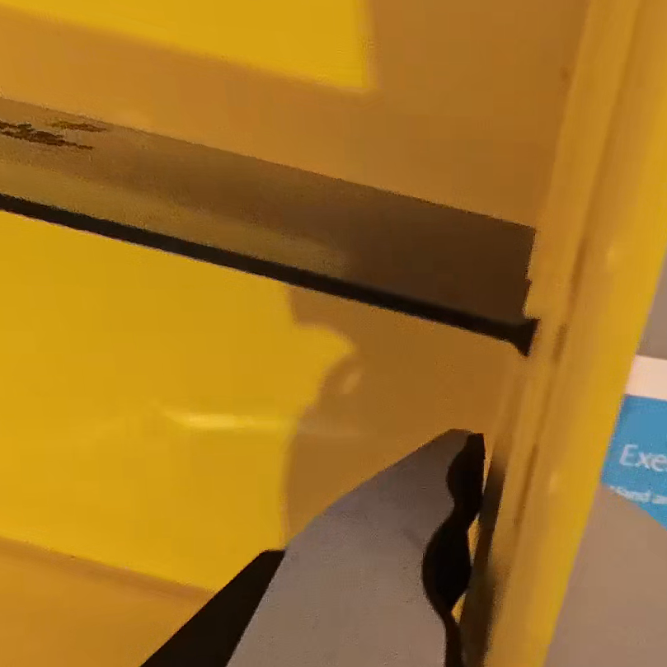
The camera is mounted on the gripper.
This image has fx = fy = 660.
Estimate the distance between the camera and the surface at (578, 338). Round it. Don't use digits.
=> six centimetres
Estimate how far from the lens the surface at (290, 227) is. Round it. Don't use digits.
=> twelve centimetres
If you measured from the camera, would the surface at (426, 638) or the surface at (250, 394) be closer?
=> the surface at (426, 638)
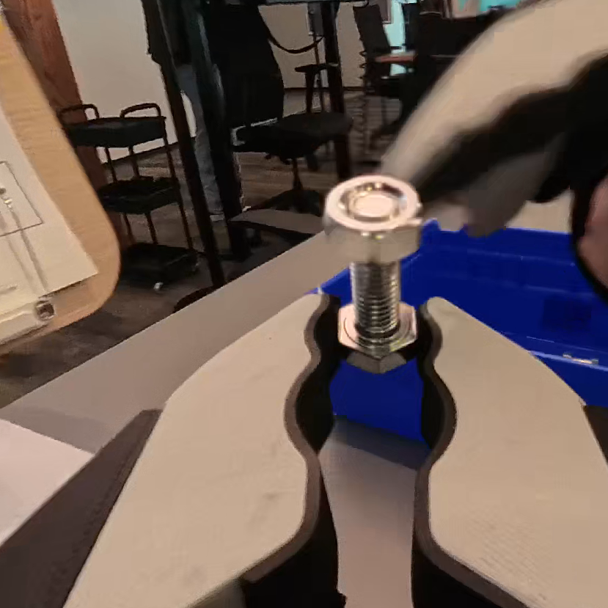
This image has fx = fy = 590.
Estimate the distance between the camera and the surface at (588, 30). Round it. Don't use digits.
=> twelve centimetres
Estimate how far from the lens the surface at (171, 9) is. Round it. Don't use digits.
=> two hundred sixty-six centimetres
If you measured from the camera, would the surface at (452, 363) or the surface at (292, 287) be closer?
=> the surface at (452, 363)
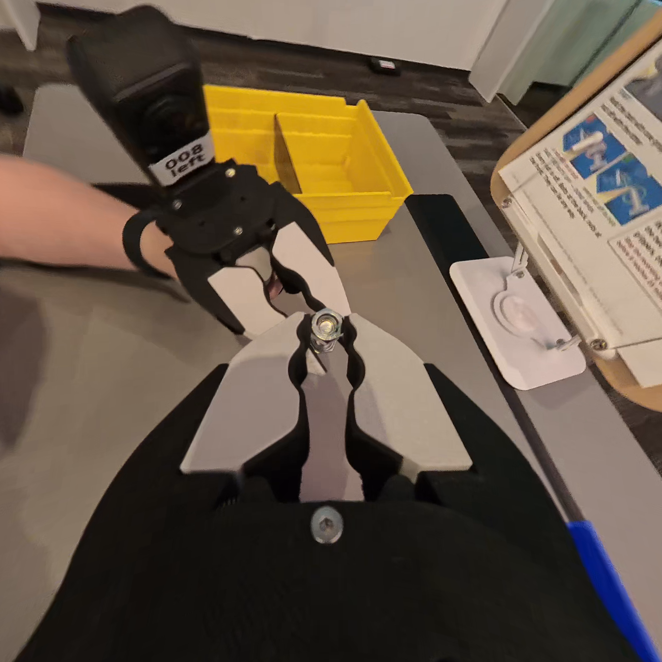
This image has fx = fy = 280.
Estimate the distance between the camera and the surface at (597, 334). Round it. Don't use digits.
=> twenty-seven centimetres
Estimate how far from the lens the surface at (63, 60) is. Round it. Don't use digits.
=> one hundred fifty-eight centimetres
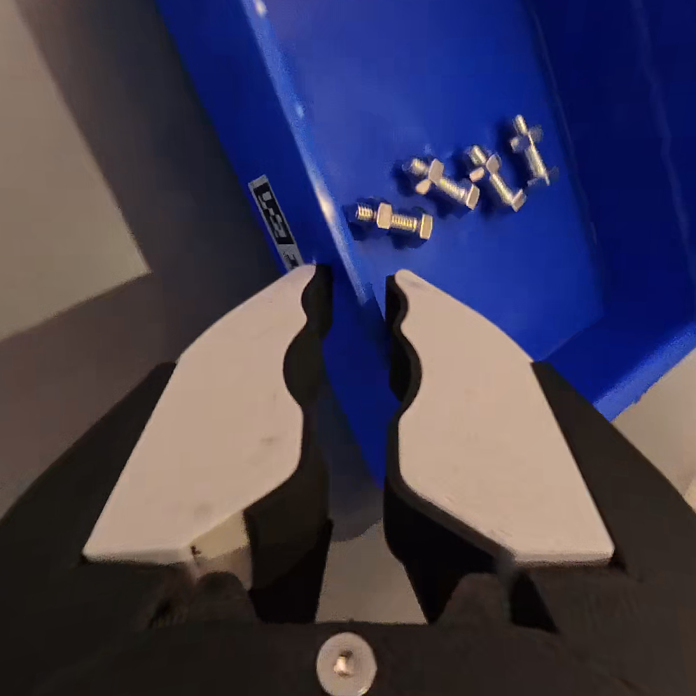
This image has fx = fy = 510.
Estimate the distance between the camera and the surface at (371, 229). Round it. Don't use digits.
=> twenty-two centimetres
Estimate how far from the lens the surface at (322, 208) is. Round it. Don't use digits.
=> twelve centimetres
